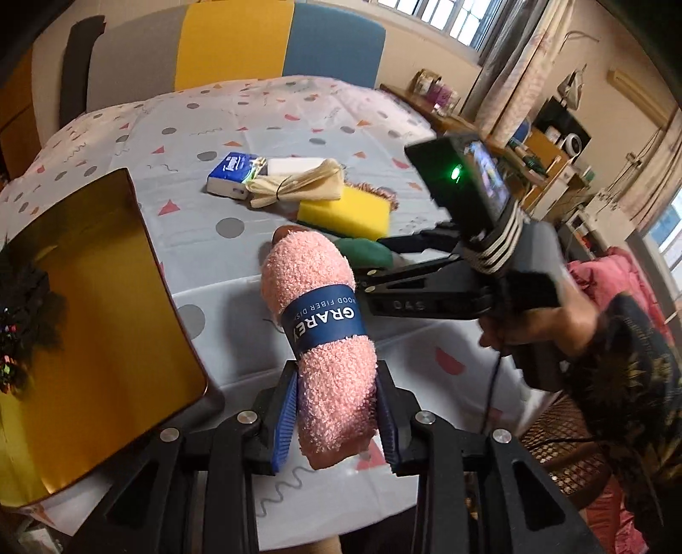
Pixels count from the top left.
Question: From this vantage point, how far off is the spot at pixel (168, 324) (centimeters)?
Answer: 13.5 cm

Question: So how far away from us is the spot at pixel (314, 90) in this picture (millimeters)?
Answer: 542 mm

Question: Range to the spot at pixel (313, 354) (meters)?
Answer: 0.108 m

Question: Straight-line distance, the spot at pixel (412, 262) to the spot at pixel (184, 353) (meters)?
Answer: 0.253 m

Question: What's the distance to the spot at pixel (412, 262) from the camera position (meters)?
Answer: 0.296 m

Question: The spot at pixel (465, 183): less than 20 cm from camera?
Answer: yes

